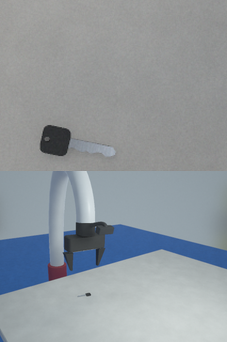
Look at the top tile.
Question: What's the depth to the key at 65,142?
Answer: 261 millimetres.

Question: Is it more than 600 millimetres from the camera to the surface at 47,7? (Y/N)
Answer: N.

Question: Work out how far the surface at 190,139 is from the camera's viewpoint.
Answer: 280 millimetres.

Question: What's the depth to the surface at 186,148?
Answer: 281 millimetres.

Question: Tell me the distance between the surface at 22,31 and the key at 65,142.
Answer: 79 millimetres.

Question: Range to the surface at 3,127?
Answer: 254 millimetres.

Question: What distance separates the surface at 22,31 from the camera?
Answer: 247 millimetres.

